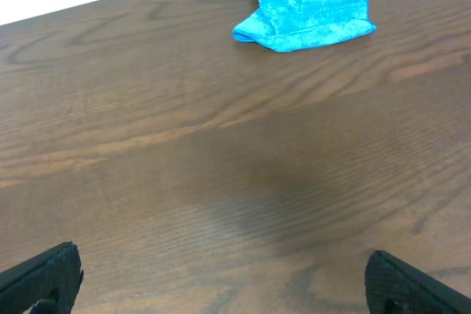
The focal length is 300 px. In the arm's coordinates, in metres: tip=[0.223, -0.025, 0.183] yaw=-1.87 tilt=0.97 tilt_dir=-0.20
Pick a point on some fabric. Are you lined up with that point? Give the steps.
Fabric: pixel (290, 25)
Where the gripper would land if lowered vertically: (252, 313)
Error right in the image ~ 0.068 m
Error up in the image ~ 0.358 m
Image right, in the arm's axes = (cos(yaw), sin(yaw)) = (cos(-1.87), sin(-1.87)) = (-0.295, -0.956)
Image up, in the arm's axes = (-sin(yaw), cos(yaw)) = (0.956, -0.295)
Move = error right * image right + error up * image up = 0.068 * (-0.295, -0.956) + 0.358 * (0.956, -0.295) = (0.322, -0.171) m
Target = tip + move = (0.223, -0.025) + (0.322, -0.171) = (0.545, -0.196) m
Length of the move = sqrt(0.322**2 + (-0.171)**2) = 0.365 m
Lined up (within 0.02 m)? 0.365 >= 0.02, so no
